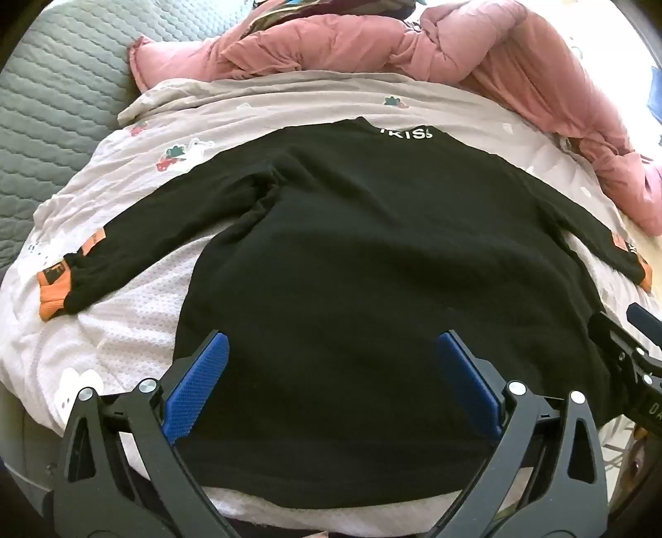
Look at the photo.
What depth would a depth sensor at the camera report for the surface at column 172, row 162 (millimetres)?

From where the picture was taken, the surface at column 172, row 162 is about 318 mm away.

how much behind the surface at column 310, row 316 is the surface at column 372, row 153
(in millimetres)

The extra depth of the surface at column 372, row 153 over the surface at column 310, row 316 is 146 mm.

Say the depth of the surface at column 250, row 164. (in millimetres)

The z-distance from the camera to the surface at column 250, row 164 is 272 mm.

